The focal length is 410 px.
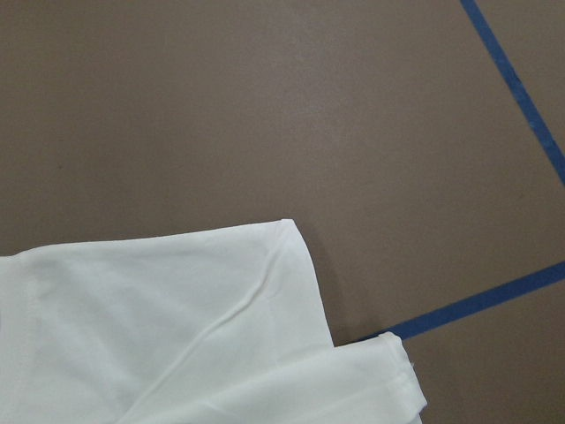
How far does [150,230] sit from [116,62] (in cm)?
13.7

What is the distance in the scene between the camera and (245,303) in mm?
260

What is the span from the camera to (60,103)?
30.7 cm

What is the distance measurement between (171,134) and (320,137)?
0.107m

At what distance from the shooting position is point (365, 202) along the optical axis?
273mm

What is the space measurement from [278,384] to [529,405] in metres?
0.146

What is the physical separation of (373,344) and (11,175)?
10.94 inches

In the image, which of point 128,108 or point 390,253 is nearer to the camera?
point 390,253

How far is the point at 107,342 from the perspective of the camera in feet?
0.852

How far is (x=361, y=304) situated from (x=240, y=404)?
0.094 meters

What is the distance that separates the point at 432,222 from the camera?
0.875 ft

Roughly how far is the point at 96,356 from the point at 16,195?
130 millimetres

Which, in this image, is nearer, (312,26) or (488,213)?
(488,213)

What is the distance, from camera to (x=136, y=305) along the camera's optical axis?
265 millimetres

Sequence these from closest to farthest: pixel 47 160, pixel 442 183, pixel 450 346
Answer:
1. pixel 450 346
2. pixel 442 183
3. pixel 47 160

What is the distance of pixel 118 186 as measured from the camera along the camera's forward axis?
0.287m

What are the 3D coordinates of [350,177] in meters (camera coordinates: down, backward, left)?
(-0.023, -0.278, -0.045)

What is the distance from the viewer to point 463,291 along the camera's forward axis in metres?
0.254

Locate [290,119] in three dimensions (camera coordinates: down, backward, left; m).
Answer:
(-0.065, -0.291, -0.005)

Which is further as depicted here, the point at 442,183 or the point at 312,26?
the point at 312,26

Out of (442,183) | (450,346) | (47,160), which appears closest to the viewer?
(450,346)

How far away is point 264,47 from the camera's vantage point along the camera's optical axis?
308 mm

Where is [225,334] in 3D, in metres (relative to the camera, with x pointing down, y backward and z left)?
(0.078, -0.256, 0.036)
